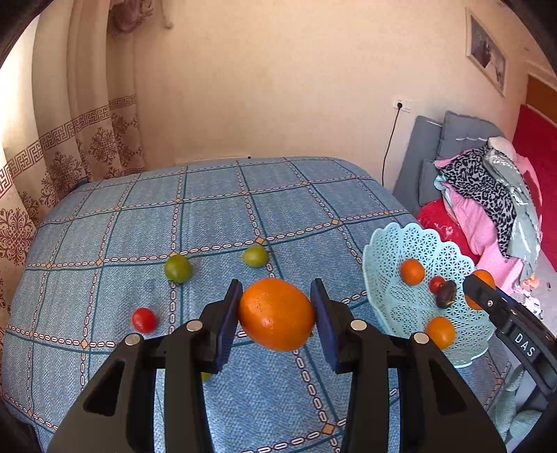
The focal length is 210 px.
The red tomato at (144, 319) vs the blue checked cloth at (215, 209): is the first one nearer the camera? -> yep
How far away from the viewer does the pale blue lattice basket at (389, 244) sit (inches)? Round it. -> 11
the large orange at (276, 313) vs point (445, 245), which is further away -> point (445, 245)
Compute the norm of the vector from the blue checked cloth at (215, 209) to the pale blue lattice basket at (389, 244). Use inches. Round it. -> 11
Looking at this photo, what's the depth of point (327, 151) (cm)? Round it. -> 122
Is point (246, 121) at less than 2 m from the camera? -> yep
